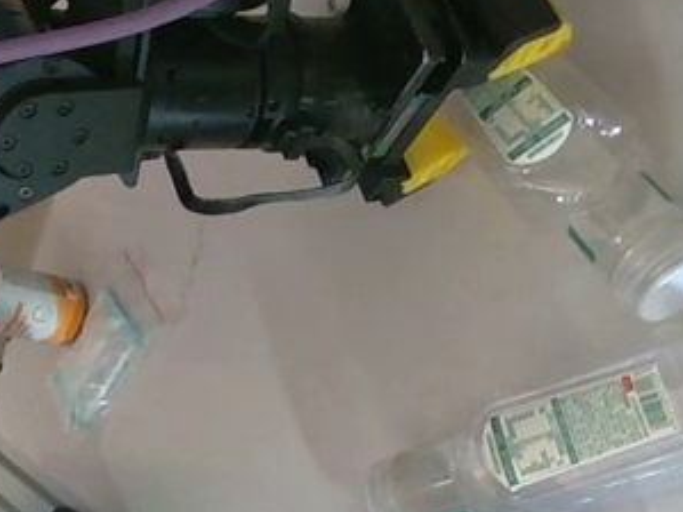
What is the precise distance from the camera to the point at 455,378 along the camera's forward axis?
471 mm

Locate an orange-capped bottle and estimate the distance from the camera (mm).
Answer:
[3,300], 615 mm

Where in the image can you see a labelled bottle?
(585, 437)

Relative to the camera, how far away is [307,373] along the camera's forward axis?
530 millimetres

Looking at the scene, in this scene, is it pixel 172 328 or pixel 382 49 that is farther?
pixel 172 328

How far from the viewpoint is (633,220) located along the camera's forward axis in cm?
39.3

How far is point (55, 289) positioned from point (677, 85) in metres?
0.438

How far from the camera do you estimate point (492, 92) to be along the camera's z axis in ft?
1.370

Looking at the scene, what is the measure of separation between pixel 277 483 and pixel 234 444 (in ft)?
0.140

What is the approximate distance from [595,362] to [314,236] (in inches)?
7.34

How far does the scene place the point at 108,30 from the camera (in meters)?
0.296

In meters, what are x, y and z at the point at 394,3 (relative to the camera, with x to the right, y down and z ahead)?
(0.020, -0.102, 0.372)

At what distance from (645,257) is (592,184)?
0.045 metres

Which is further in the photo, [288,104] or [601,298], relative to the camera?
[601,298]

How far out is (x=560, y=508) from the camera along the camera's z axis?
1.389 ft

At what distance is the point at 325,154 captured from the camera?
41.2 centimetres

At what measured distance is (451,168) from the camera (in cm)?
50.1

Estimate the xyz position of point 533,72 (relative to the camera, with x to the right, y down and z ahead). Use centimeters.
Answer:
(8.2, -8.1, 41.5)

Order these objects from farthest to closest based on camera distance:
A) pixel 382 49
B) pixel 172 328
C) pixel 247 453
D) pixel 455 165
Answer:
pixel 172 328 > pixel 247 453 > pixel 455 165 > pixel 382 49
